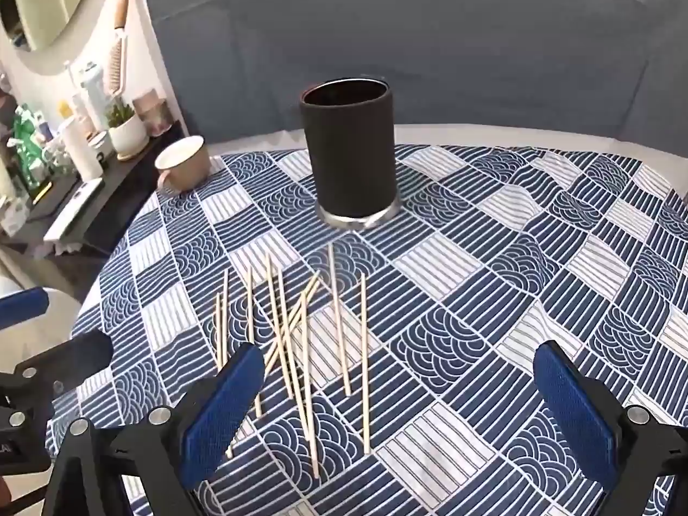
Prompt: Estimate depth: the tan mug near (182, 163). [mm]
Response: Roughly 458 mm.

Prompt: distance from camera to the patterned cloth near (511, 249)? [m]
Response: Roughly 0.391 m.

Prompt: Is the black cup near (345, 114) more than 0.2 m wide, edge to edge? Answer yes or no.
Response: No.

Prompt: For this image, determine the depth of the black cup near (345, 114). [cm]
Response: Roughly 31.5 cm.

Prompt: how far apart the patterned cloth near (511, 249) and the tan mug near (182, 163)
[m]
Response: Roughly 0.516 m.

